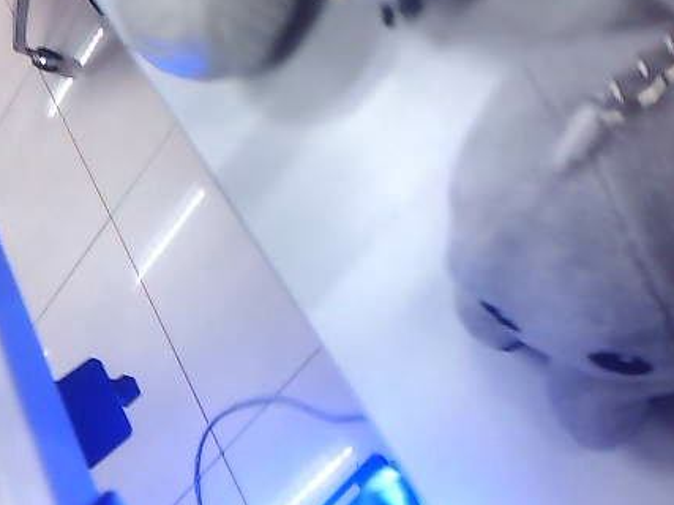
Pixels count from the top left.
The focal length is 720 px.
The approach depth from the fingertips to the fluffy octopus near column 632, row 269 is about 2.4 cm.
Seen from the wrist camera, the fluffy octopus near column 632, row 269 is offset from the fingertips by 5.5 cm right.
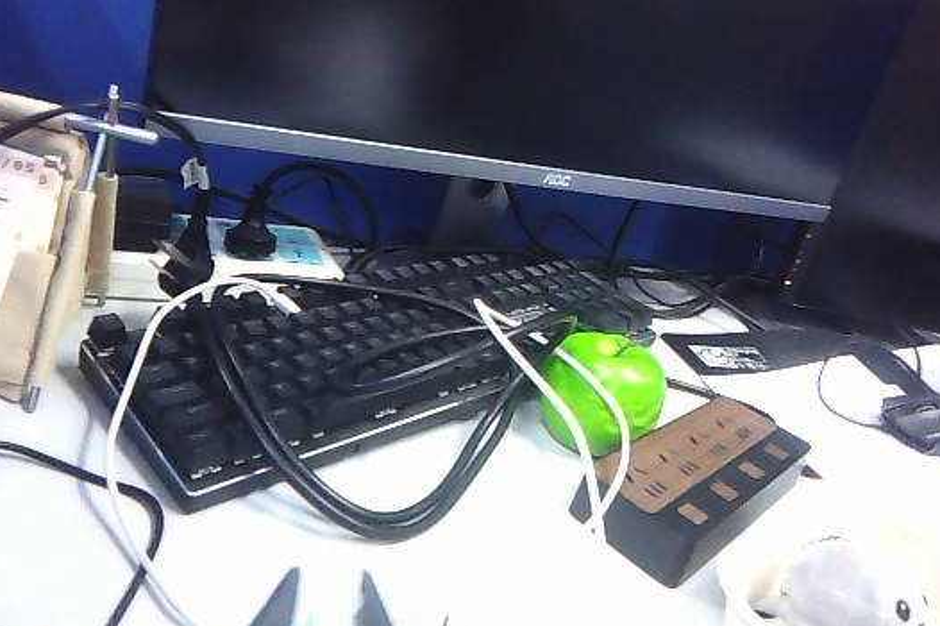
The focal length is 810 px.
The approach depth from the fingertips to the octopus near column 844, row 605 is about 18.7 cm.
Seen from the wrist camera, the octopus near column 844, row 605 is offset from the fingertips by 20.8 cm right.
